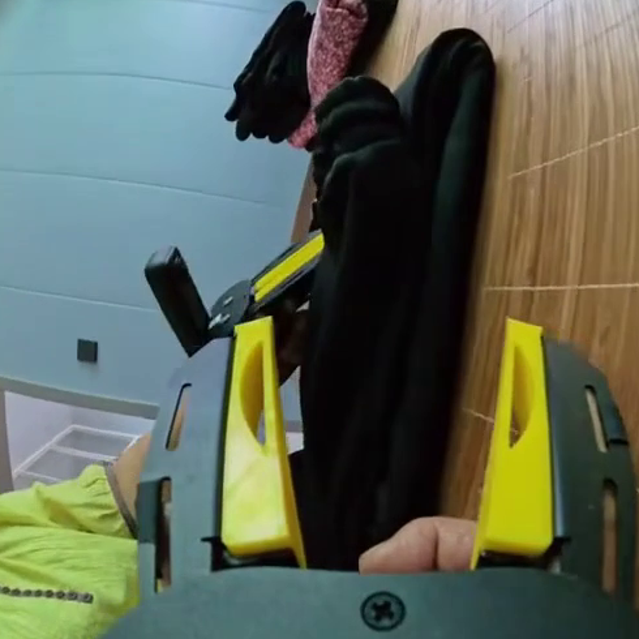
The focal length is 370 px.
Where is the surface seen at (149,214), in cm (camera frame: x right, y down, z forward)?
(-90.9, -54.6, 181.4)

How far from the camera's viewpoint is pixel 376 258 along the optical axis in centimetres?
23.1

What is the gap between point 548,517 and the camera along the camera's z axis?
0.054 metres

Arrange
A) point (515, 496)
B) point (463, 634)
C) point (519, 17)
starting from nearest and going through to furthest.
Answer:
point (463, 634), point (515, 496), point (519, 17)

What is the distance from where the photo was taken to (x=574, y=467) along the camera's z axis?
60 millimetres

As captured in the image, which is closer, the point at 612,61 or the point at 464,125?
the point at 612,61

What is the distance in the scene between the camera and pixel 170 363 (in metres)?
1.877

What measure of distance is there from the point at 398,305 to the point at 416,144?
0.121m

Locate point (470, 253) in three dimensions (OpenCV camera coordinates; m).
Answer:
(0.104, -0.047, 0.237)

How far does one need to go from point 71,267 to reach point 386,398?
6.864 ft

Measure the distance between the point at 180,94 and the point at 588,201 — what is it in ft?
7.336

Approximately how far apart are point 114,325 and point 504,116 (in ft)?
6.638

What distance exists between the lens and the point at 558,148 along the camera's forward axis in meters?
0.162

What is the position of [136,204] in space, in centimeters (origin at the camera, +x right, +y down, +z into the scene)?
(-98.5, -60.2, 179.7)

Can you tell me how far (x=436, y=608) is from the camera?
0.041 meters

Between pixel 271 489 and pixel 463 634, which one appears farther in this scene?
pixel 271 489

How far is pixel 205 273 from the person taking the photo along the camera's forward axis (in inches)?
74.47

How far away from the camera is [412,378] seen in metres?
0.227

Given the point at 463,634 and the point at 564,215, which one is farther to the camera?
the point at 564,215

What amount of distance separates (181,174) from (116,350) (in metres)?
0.974

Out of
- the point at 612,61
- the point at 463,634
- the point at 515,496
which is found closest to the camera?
the point at 463,634

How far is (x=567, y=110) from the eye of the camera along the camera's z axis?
156mm

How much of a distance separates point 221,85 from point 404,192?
2.114 metres
